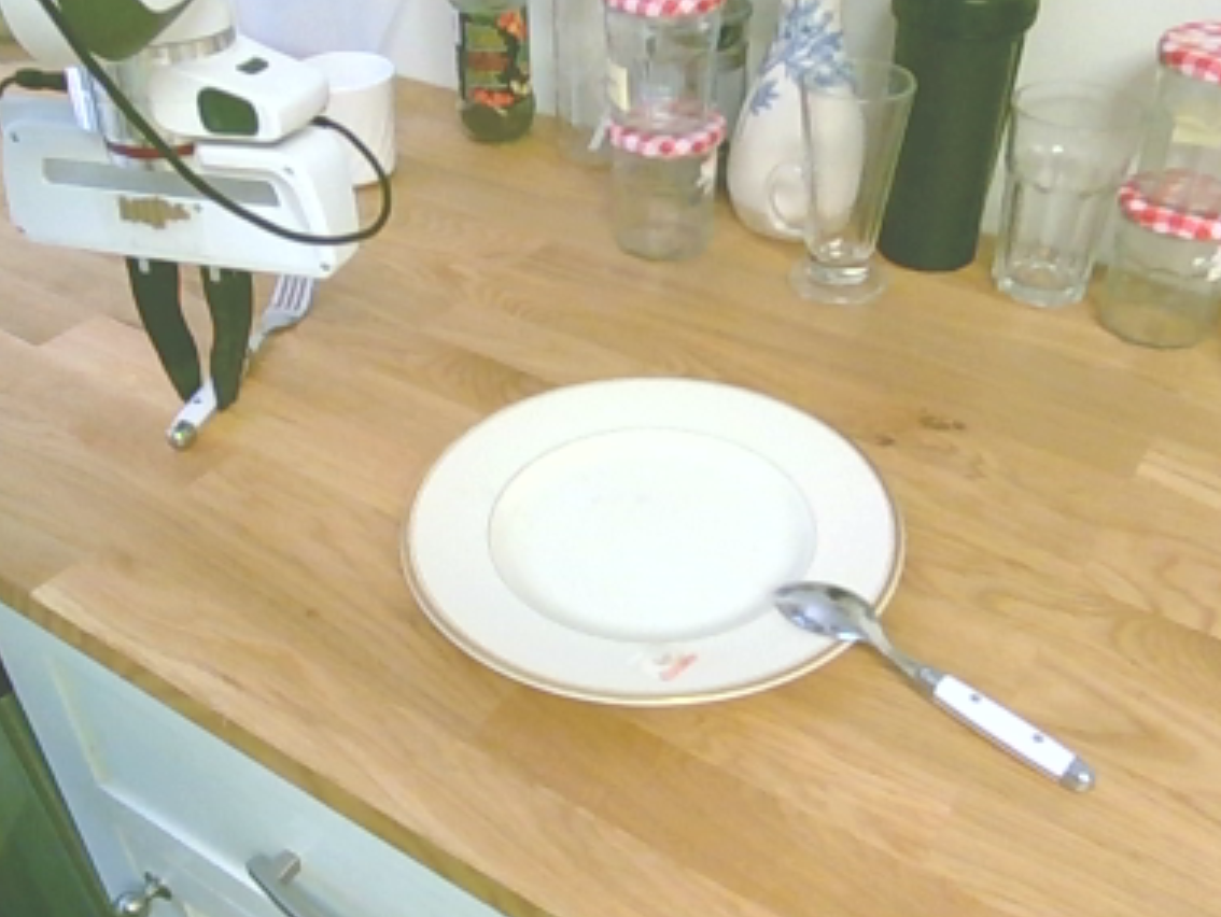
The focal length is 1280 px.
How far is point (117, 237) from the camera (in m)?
0.71
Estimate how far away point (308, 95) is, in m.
0.66
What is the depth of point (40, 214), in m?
0.71
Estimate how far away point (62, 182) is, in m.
0.70
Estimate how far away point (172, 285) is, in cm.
73.7
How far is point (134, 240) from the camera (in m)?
0.70
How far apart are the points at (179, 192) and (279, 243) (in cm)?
6.0
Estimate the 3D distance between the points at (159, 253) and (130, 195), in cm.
3.4
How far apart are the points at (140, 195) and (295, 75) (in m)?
0.11
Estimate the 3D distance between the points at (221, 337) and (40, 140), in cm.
13.8
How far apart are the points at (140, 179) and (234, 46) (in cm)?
9.0
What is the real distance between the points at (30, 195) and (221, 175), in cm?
12.1
